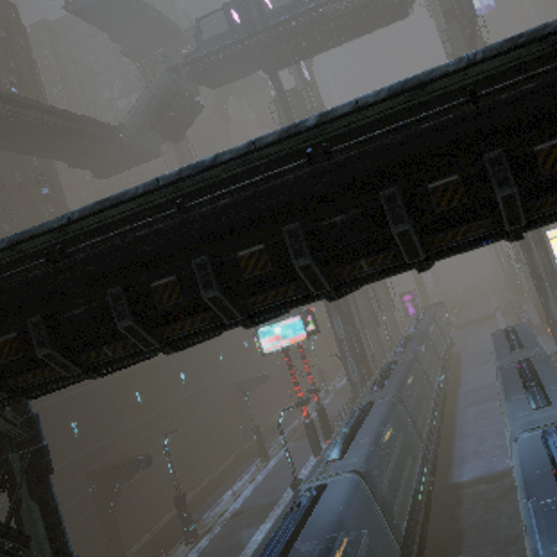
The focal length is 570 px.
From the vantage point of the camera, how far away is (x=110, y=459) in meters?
34.6

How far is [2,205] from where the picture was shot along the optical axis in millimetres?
47029

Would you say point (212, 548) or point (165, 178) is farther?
point (212, 548)

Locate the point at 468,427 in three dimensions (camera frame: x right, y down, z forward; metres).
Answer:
(12.19, 9.32, 35.92)

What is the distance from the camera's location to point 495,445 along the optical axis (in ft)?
103

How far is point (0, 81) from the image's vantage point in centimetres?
5087

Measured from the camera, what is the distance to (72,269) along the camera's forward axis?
327 inches

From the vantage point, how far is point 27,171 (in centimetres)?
5066

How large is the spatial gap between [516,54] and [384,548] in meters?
15.4

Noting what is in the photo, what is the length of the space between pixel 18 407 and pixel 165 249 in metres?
6.81

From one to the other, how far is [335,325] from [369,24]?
22772 millimetres

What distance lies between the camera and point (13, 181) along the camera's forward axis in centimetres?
5063

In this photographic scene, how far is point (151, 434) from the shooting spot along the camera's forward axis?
38556mm

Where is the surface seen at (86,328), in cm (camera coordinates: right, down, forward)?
(-262, 66, 858)

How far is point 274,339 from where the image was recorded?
30.1 meters

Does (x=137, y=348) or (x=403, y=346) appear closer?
(x=137, y=348)

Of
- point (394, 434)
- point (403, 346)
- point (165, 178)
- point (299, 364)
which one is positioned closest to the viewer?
point (165, 178)

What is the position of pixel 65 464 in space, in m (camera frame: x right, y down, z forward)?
(-10.48, 9.25, 31.60)

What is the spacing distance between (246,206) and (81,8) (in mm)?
54441

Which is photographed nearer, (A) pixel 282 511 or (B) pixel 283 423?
(A) pixel 282 511

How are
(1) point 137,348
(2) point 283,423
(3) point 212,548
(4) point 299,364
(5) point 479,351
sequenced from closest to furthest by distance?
(1) point 137,348, (3) point 212,548, (2) point 283,423, (5) point 479,351, (4) point 299,364

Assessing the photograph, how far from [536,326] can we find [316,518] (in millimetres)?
42492

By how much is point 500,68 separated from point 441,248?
7.77 ft
